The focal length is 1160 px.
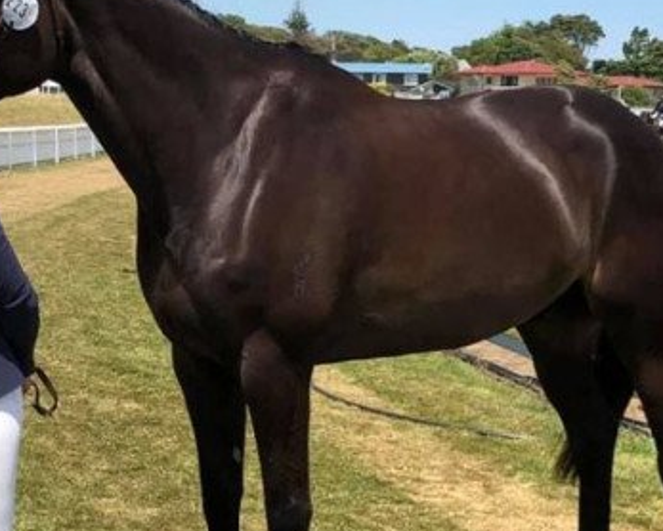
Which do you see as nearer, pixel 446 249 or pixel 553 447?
pixel 446 249

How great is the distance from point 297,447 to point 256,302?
506 mm

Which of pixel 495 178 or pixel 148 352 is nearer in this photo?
pixel 495 178

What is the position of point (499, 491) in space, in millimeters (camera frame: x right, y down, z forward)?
(900, 1215, 6257)

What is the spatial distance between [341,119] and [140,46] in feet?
2.28

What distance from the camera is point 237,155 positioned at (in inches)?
144

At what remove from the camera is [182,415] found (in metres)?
7.58

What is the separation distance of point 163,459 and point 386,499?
1356 millimetres

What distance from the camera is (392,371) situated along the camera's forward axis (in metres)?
9.28

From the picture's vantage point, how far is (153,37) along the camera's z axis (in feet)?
12.0

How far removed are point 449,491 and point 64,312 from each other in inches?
215

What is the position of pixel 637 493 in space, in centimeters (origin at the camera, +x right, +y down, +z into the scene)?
(164, 123, 632)

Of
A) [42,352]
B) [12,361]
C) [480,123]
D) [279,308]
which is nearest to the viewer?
[12,361]

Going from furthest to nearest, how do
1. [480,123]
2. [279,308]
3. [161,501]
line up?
[161,501], [480,123], [279,308]

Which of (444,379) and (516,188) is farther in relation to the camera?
(444,379)

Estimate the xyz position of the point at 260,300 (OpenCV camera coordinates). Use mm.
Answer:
(-218, 109, 3568)

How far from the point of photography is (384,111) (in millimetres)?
3995

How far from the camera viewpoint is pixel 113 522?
5464mm

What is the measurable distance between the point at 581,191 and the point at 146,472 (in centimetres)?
308

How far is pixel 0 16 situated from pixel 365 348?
1593 mm

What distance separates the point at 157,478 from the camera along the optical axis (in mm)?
6214

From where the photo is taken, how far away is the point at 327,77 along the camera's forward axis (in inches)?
155

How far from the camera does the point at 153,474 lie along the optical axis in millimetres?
6279
